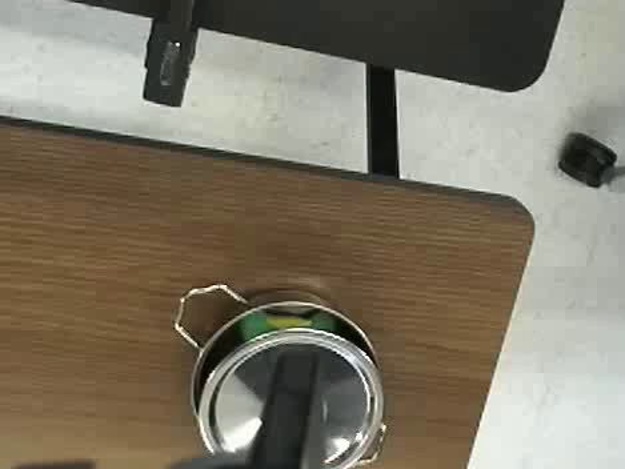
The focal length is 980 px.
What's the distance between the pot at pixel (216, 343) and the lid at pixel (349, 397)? 7.6 centimetres
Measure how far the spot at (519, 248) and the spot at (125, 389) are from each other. 22.9 centimetres
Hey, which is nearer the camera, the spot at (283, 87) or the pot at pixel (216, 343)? the pot at pixel (216, 343)
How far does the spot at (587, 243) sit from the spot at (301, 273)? 80.4 centimetres
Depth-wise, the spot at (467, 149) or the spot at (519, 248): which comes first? the spot at (519, 248)
